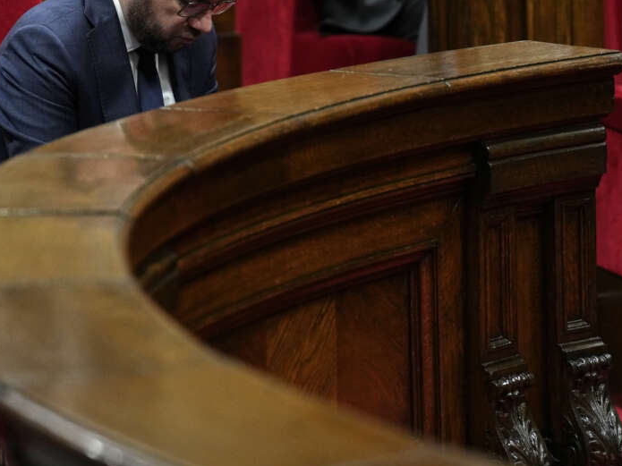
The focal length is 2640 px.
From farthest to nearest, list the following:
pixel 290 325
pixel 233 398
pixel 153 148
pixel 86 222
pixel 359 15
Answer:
pixel 359 15, pixel 290 325, pixel 153 148, pixel 86 222, pixel 233 398

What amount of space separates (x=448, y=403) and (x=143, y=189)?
4.93 ft

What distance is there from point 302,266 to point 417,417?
0.57 m

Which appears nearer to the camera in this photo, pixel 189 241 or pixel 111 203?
pixel 111 203

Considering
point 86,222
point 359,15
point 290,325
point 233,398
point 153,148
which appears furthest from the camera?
point 359,15

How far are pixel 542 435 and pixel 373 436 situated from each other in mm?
2685

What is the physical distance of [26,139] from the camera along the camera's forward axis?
3.88 metres

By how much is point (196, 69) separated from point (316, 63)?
11.8 feet

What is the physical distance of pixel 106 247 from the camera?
186 cm

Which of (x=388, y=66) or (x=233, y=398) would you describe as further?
(x=388, y=66)

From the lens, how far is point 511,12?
6.01 m

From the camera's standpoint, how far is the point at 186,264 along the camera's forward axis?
2.56 metres

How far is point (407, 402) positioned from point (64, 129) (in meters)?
0.77

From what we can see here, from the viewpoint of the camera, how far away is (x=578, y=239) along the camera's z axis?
3935 mm

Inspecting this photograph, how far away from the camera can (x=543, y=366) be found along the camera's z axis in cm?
395

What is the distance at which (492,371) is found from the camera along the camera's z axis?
3.69 m

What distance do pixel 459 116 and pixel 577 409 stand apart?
642 millimetres

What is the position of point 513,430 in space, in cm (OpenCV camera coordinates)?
(29, 28, 372)

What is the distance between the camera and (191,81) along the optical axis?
175 inches

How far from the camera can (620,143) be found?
560 cm

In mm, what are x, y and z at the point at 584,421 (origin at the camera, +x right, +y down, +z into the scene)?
(406, 280, 3916)

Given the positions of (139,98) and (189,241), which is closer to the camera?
(189,241)

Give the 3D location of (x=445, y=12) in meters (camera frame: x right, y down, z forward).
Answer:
(0.31, -0.51, 6.08)
